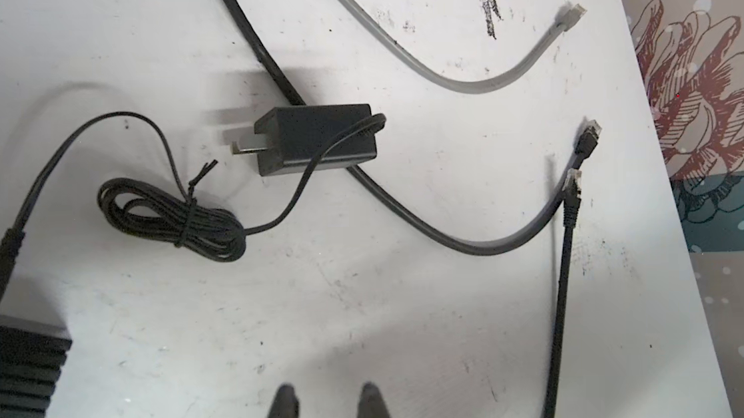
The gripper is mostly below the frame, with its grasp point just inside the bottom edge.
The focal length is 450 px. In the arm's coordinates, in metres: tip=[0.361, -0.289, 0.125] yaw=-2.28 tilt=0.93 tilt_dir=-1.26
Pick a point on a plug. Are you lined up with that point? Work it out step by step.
Plug: pixel (294, 131)
Spot straight below the gripper: (161, 352)
Offset right in the image ≈ 0.038 m
Offset up in the image ≈ 0.084 m
Image right, in the arm's axes = (cos(yaw), sin(yaw)) = (cos(-2.28), sin(-2.28)) = (-0.651, -0.759)
Image up, in the arm's axes = (-sin(yaw), cos(yaw)) = (0.759, -0.651)
Move = offset right × image right + offset up × image up = 0.038 × (-0.651, -0.759) + 0.084 × (0.759, -0.651) = (0.039, -0.084) m
New position = tip + move = (0.361, -0.289) + (0.039, -0.084) = (0.400, -0.373) m
Length of the move = √(0.039² + (-0.084)²) = 0.093 m
Lined up (within 0.02 m)? 0.093 ≥ 0.02, so no
